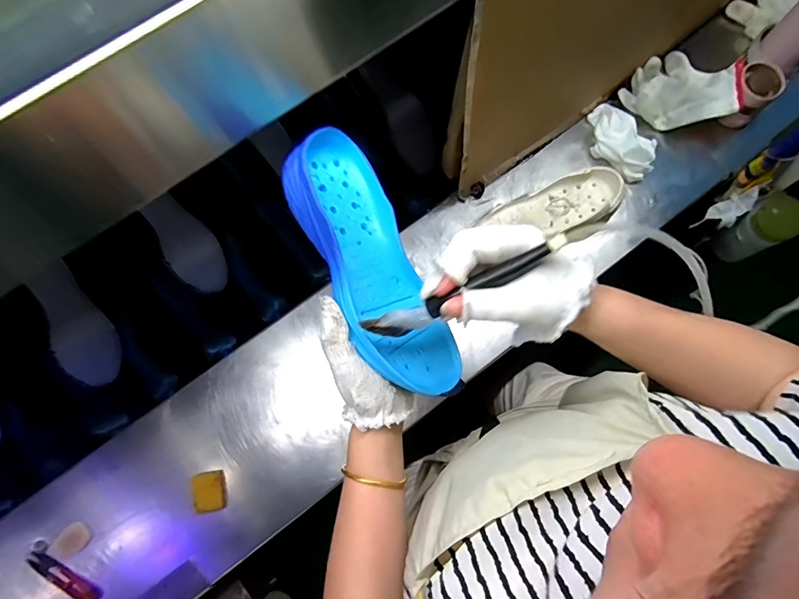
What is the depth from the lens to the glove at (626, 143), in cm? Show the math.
Edges: (586, 117), (652, 167)
Physical size parallel to the image plane ≈ 12.9 cm
Apparent size = √((652 − 586)² + (167 − 117)²) = 83 px
Focal length ≈ 430 px
Depth = focal length × physical size / apparent size = 430 × 12.9 / 83 = 66.8 cm
